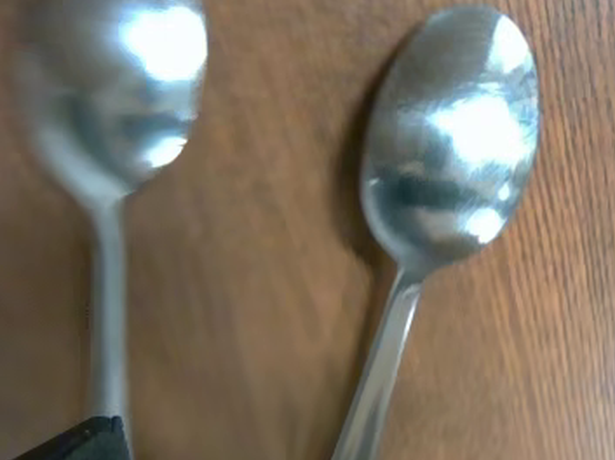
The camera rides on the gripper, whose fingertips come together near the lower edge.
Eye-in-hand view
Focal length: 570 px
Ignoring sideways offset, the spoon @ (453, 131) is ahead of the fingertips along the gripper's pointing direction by 64 mm.
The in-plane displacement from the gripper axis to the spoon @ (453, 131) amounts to 15 mm to the right and 38 mm up.
